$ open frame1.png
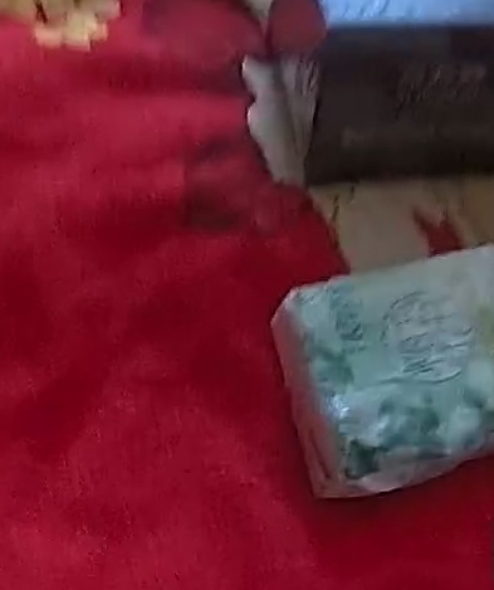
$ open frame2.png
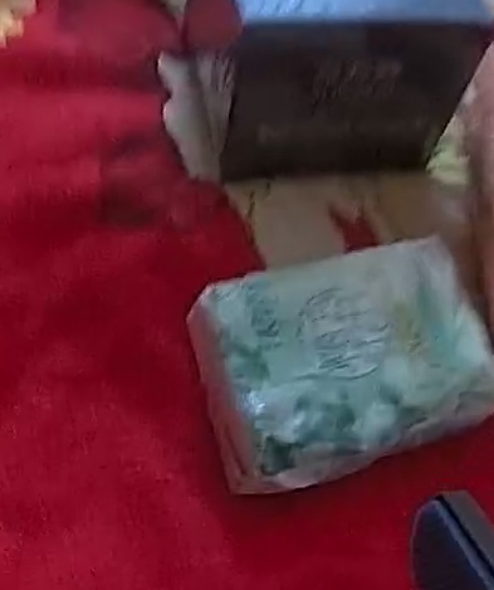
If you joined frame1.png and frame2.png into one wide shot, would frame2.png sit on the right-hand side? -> yes
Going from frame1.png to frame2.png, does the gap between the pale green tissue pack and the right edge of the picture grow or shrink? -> grow
